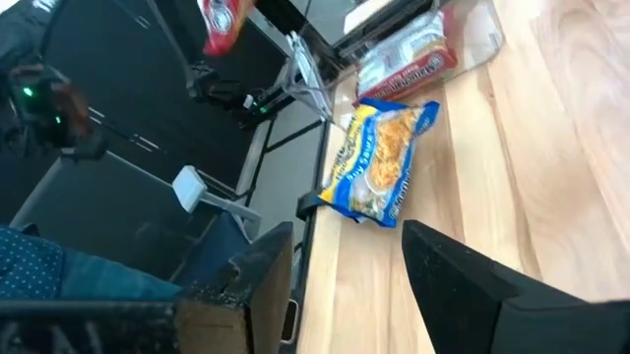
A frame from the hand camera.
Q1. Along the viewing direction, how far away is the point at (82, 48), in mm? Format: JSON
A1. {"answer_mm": 2018}

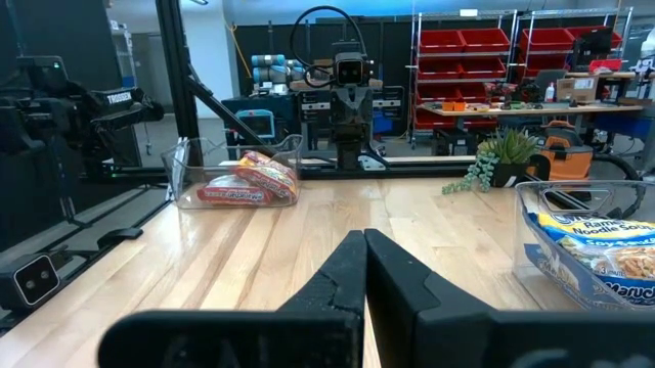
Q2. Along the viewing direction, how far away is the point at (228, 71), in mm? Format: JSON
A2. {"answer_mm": 4805}

